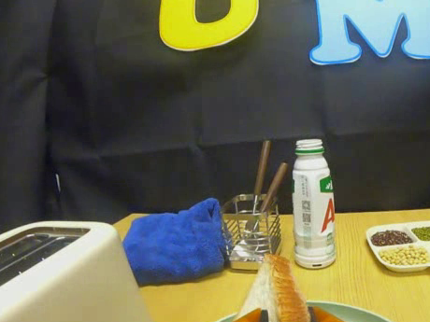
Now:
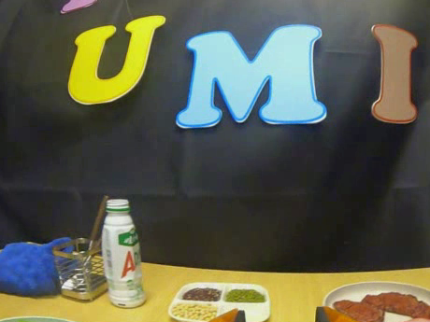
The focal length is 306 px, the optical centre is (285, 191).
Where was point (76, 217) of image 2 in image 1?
[200, 174]
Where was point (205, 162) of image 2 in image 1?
[350, 99]
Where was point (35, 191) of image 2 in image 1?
[137, 154]
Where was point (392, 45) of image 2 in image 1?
out of view
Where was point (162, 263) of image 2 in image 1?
hidden
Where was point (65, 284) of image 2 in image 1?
[234, 254]
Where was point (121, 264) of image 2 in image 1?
[322, 216]
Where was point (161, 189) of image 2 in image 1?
[304, 131]
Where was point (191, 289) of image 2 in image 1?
[374, 235]
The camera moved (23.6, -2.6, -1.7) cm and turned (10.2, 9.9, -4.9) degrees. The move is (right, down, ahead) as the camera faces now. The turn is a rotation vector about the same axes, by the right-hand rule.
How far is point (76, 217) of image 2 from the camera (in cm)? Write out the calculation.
Match in image 1: (200, 174)
Lens distortion: too large to triangulate
Depth by eye ≈ 69.4 cm
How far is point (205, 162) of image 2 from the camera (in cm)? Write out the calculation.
Match in image 1: (350, 99)
Lens distortion: too large to triangulate
Depth by eye ≈ 70.3 cm
